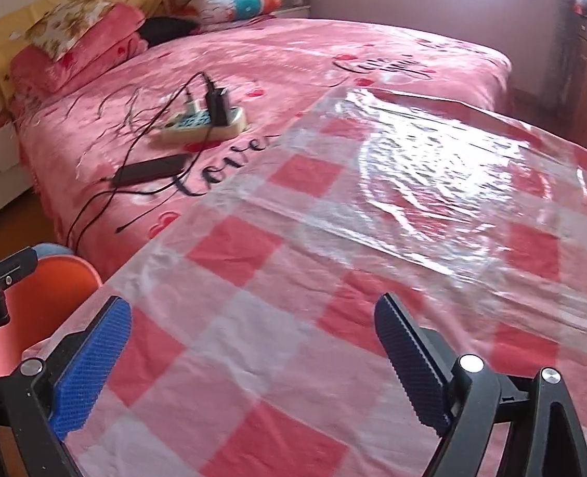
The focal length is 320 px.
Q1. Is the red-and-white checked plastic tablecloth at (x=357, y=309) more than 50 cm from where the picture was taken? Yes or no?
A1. No.

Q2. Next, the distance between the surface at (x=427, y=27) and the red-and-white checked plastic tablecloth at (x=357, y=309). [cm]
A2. The surface at (x=427, y=27) and the red-and-white checked plastic tablecloth at (x=357, y=309) are 266.6 cm apart.

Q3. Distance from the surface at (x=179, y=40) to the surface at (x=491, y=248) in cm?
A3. A straight line from the surface at (x=491, y=248) to the surface at (x=179, y=40) would be 184.8 cm long.

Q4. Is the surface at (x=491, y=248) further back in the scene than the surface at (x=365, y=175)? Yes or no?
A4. No.

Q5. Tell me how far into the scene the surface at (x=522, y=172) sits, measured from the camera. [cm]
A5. The estimated depth of the surface at (x=522, y=172) from the camera is 28.8 cm.

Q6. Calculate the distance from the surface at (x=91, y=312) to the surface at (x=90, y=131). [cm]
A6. Between the surface at (x=91, y=312) and the surface at (x=90, y=131), the distance is 70.4 cm.

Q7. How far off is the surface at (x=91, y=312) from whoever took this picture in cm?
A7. The distance between the lens and the surface at (x=91, y=312) is 20.3 cm.

